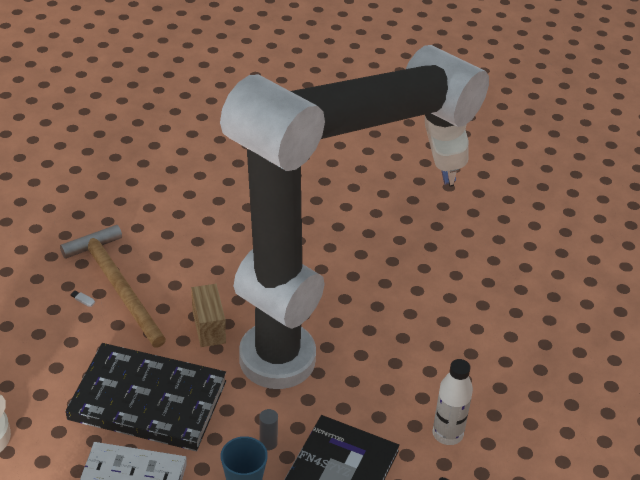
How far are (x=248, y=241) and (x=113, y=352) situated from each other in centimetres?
36.4

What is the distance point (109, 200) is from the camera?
7.308 feet

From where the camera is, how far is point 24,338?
6.457 ft

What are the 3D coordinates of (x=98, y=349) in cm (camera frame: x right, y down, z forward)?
(-36.4, 18.0, 192.6)

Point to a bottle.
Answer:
(453,404)

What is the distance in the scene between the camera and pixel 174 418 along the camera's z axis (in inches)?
72.04

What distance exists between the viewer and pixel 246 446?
175.2cm

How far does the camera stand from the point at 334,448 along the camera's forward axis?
5.937 feet

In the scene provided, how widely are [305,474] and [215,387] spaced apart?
215 mm

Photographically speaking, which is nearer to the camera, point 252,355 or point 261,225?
point 261,225

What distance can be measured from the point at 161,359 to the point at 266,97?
0.562m

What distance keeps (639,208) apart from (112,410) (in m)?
1.090

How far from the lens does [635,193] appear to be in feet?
7.558

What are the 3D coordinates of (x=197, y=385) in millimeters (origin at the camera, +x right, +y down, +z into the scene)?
(-196, 233, 1880)

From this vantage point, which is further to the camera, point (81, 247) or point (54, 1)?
point (54, 1)

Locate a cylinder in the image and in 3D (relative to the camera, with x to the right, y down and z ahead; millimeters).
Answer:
(268, 428), at (-78, 287, 1784)

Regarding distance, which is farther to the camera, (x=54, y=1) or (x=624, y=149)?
(x=54, y=1)

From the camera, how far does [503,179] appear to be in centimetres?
231.9

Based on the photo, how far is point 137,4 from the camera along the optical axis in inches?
107.28
